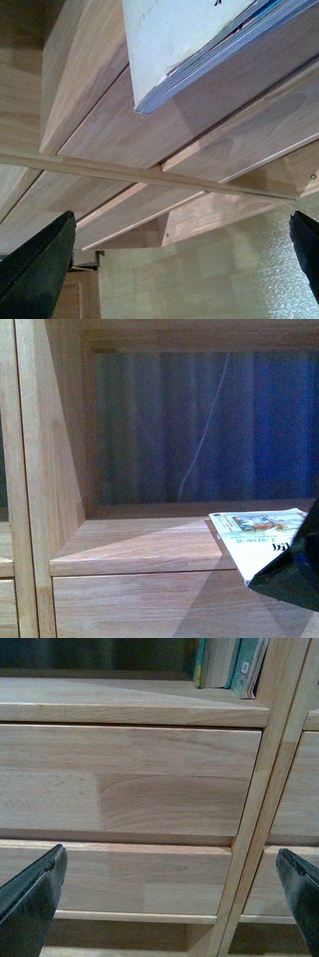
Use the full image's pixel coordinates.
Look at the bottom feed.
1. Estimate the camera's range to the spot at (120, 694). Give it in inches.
12.0
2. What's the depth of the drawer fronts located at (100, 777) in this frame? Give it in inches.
11.6
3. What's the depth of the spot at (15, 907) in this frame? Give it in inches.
2.6
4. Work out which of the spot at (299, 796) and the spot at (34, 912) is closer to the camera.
spot at (34, 912)
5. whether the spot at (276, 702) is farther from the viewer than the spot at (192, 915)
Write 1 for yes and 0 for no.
0
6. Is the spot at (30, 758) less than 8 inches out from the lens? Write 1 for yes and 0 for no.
0
